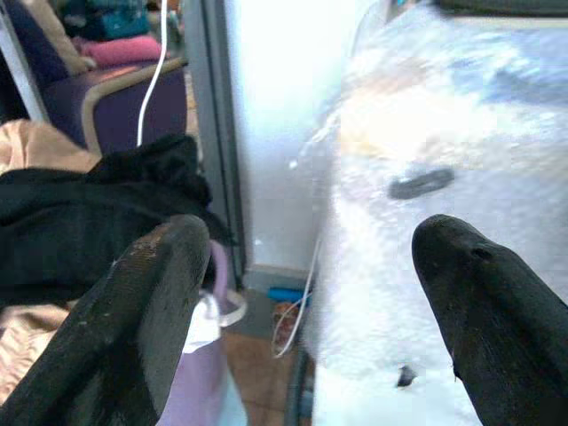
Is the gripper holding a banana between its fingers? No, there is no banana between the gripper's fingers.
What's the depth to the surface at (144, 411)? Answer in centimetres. 6.6 centimetres
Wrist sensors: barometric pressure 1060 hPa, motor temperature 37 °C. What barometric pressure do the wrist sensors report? 1060 hPa
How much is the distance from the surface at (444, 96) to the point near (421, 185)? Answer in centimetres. 6.7 centimetres
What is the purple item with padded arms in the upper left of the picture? It looks like a purple armchair or sofa.
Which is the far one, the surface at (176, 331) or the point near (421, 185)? The point near (421, 185)
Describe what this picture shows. Two dark gripper fingers reach into a cluttered indoor space with black cloth draped over a purplish container on the left, a white surface covered in clear plastic on the right, and purple upholstered seating in the background.
